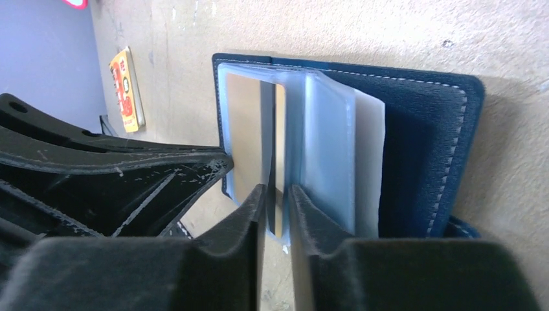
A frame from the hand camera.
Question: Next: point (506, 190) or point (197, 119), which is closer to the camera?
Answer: Of point (197, 119) and point (506, 190), the one nearer the lens is point (506, 190).

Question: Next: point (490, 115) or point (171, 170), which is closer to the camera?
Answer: Of point (171, 170) and point (490, 115), the one nearer the lens is point (490, 115).

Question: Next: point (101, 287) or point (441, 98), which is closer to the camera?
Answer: Of point (441, 98) and point (101, 287), the one nearer the lens is point (101, 287).

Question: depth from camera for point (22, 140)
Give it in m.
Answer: The camera sees point (22, 140) at a depth of 0.125 meters.

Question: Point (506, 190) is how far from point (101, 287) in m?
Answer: The straight-line distance between point (101, 287) and point (506, 190) is 0.101 meters.

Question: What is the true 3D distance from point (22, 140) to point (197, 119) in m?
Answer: Point (197, 119) lies at a distance from point (22, 140) of about 0.128 meters.

